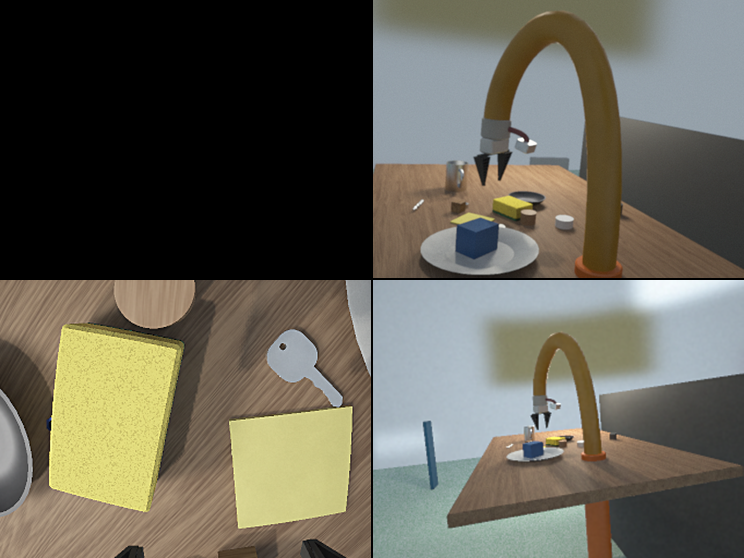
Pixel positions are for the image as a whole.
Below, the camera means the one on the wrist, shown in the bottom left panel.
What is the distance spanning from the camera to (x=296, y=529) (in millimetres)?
212

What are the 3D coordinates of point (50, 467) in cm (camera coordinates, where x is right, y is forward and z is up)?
(-7.4, 16.7, -2.7)

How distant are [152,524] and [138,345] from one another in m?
0.127

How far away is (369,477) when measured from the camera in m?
0.198

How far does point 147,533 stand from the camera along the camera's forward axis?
0.715 ft

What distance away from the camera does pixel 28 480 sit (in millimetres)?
185

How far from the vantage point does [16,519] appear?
0.222 metres

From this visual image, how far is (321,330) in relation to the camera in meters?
0.172

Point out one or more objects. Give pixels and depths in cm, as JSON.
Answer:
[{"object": "sponge", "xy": [112, 412], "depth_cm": 15.5}, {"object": "cylinder", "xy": [155, 289], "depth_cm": 14.3}, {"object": "tile", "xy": [290, 464], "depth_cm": 19.4}, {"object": "key", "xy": [299, 363], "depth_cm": 17.5}]

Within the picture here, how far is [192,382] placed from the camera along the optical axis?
0.606 ft

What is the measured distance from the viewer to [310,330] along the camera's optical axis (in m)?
0.172

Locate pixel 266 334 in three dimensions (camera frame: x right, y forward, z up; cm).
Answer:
(4.5, 17.4, 4.7)
